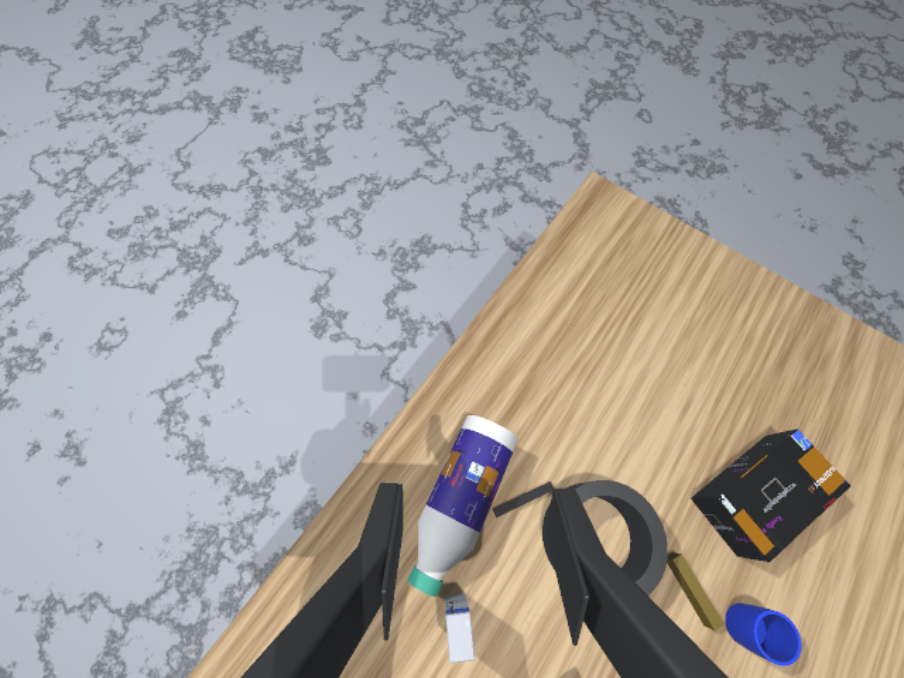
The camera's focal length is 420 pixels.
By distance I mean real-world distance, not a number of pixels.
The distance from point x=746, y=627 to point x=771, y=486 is 0.127 m.
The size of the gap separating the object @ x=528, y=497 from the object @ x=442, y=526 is 0.012 m.
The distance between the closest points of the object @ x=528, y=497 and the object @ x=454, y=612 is 0.075 m.
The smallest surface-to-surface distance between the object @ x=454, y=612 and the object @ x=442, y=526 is 0.008 m.
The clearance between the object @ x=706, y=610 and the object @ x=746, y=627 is 0.010 m.
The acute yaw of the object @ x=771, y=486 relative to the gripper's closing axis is 35 deg.
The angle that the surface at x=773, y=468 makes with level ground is 0 deg.
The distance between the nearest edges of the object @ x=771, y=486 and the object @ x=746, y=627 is 0.039 m.
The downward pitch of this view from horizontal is 68 deg.
